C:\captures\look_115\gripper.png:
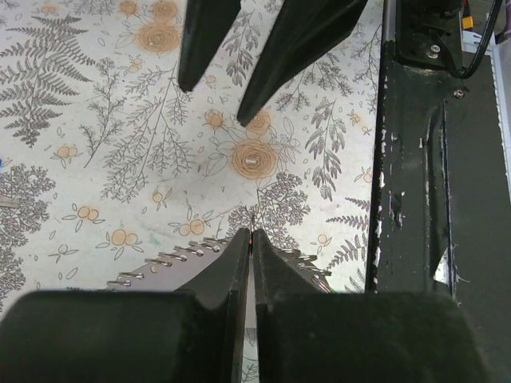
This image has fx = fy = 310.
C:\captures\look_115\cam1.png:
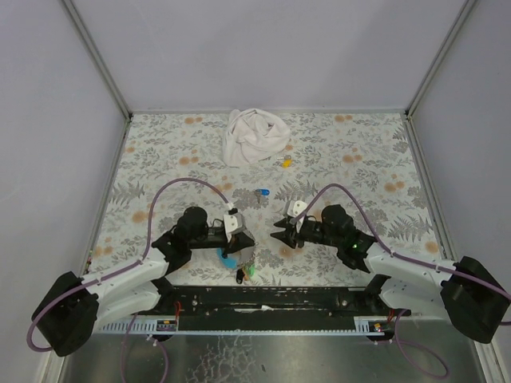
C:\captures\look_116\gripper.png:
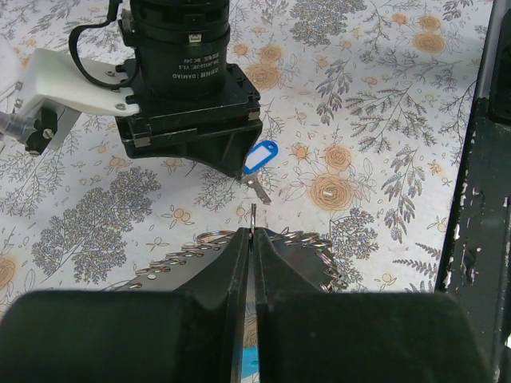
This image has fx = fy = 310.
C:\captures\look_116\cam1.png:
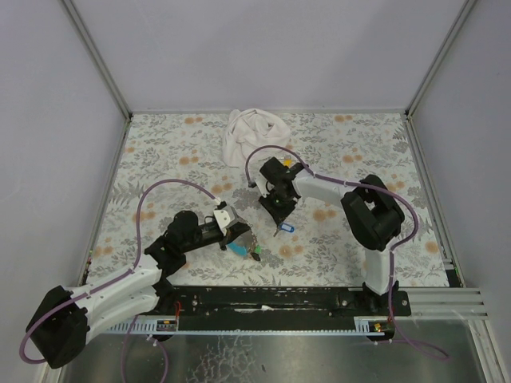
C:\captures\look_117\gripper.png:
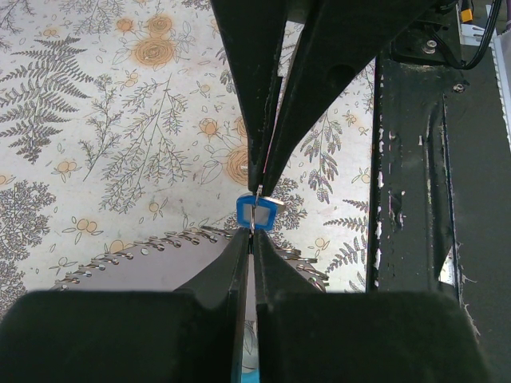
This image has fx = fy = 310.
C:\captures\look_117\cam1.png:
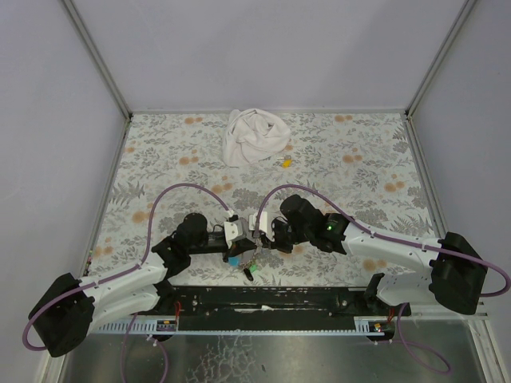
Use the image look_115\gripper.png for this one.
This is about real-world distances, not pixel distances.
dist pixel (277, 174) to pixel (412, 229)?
123 millimeters.

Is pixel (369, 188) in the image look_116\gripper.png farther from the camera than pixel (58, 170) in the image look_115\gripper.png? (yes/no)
Yes.

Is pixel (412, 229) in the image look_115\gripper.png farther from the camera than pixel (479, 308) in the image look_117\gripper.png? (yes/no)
Yes.

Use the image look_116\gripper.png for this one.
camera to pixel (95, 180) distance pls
311 millimeters.

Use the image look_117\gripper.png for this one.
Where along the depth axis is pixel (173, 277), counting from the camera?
157 millimeters.

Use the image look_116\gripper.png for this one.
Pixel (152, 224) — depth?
287 millimeters.

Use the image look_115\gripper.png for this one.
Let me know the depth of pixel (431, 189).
276 millimeters.

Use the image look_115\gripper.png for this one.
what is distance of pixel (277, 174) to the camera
271 millimeters.

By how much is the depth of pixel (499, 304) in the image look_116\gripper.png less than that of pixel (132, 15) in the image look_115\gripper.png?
84 millimeters.

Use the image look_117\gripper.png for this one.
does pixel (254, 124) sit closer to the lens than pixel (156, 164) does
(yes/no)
Yes.

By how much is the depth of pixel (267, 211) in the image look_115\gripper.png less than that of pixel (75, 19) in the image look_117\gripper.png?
88 millimeters.

